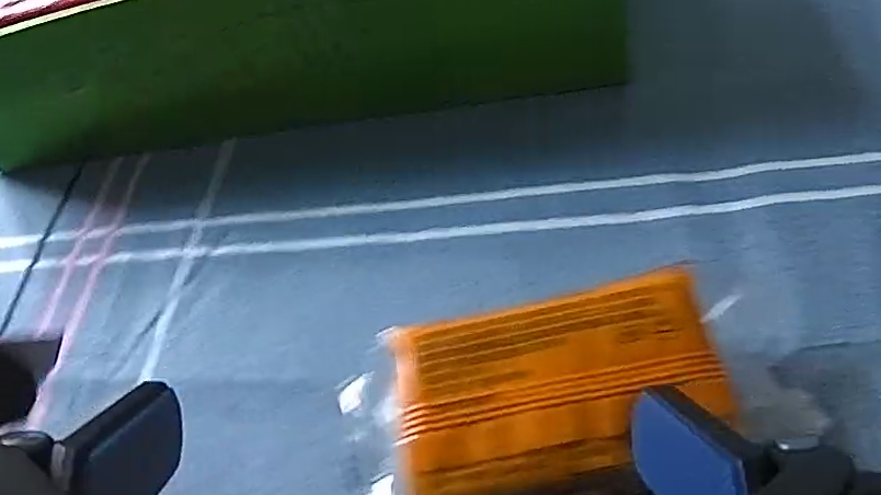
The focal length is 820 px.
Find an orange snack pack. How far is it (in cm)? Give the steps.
Pixel: (515, 405)
Endpoints: (396, 439), (723, 365)
Size in the image = √((723 - 396)² + (439 - 365)²) = 335 px
True size ≈ 6.8 cm
Distance = focal length · true size / size in the image = 820 · 6.8 / 335 = 16.6 cm
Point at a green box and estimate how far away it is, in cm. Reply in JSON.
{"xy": [515, 6], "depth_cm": 24.5}
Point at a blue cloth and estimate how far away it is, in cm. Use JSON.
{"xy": [832, 124], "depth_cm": 22.7}
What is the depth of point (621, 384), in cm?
15.5
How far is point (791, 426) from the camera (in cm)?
16.5
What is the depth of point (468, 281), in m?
0.23
